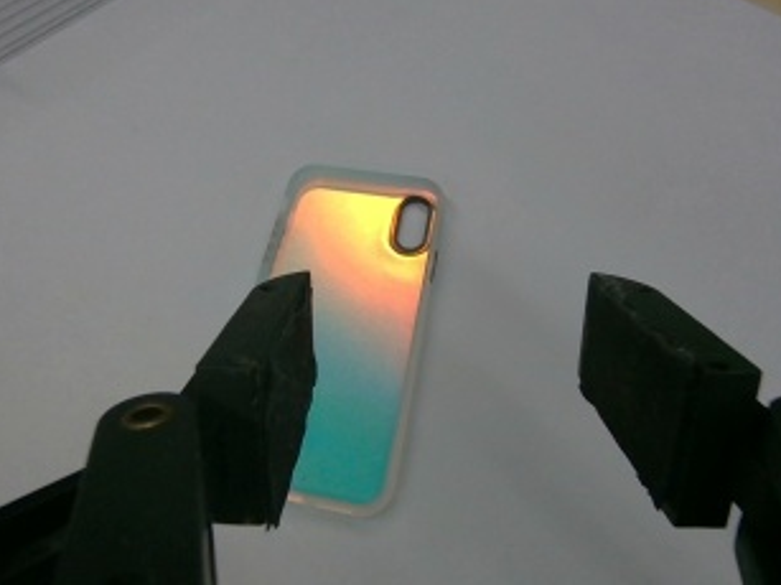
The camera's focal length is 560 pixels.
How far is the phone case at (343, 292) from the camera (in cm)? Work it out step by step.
Real size ≈ 14.9 cm
Opposite edges: (308, 501), (364, 173)
Size in the image = √((364 - 308)² + (501 - 173)²) = 333 px
Depth = focal length · real size / size in the image = 560 · 14.9 / 333 = 25.1 cm
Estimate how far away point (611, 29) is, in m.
0.314
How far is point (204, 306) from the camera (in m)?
0.241
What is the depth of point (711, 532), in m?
0.199
